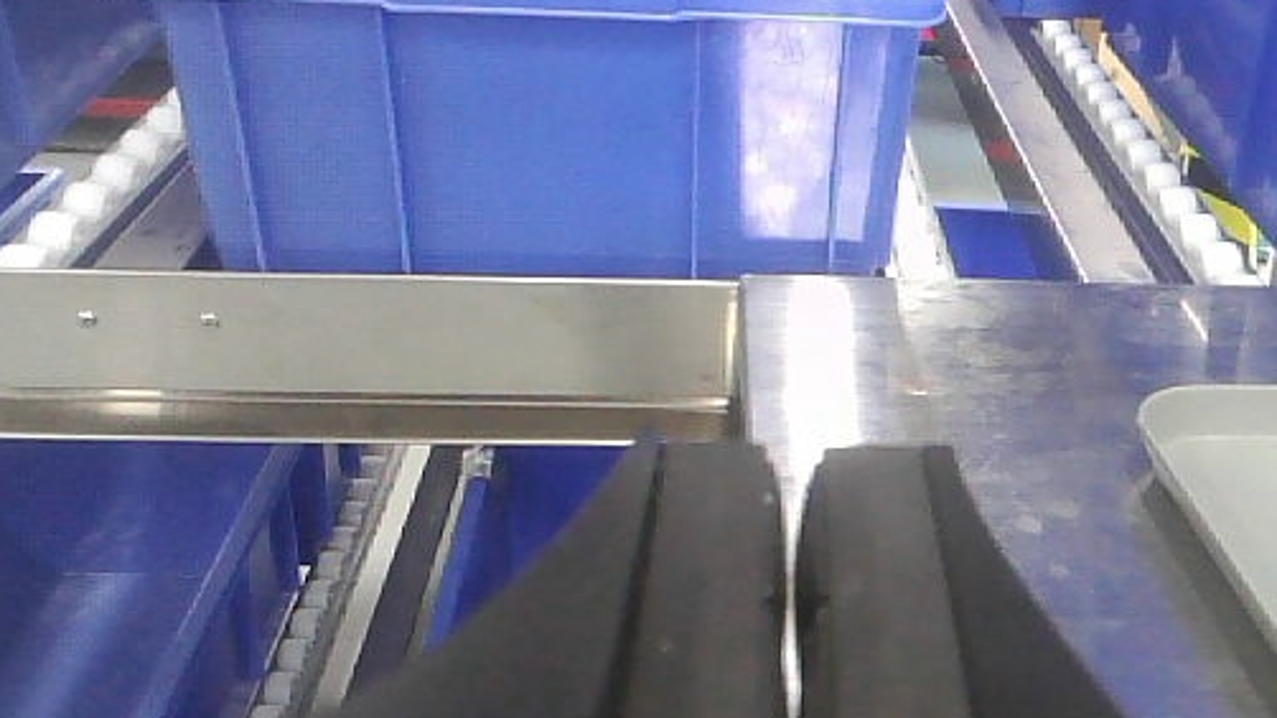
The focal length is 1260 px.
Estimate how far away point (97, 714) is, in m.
1.07
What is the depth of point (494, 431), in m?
0.63
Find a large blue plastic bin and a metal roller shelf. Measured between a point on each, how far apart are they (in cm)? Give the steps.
Large blue plastic bin: at (535, 136), depth: about 56.8 cm
Metal roller shelf: at (357, 344), depth: about 60.9 cm
Difference across the image: about 13.5 cm
Depth difference = 60.9 - 56.8 = 4.1 cm
Distance = sqrt(difference across the image^2 + depth difference^2) = sqrt(13.5^2 + 4.1^2) = 14.1 cm
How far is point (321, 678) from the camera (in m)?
1.17
